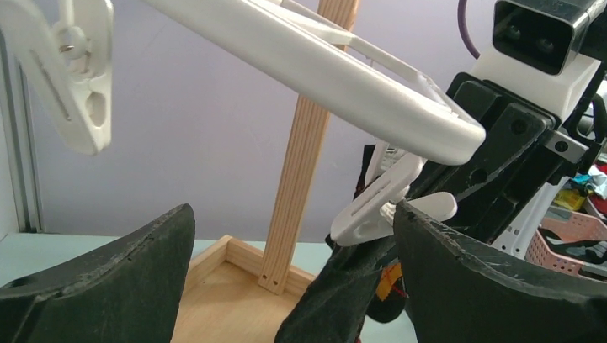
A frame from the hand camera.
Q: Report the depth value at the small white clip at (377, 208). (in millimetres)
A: Maybe 171 millimetres.
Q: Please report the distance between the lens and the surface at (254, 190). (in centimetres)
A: Approximately 78.1 centimetres.
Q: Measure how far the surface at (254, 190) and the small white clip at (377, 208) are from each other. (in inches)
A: About 24.7 inches apart.
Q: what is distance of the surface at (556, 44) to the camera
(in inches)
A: Around 7.1 inches.
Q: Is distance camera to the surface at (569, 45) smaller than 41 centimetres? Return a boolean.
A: True
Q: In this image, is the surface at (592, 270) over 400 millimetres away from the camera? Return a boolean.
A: True
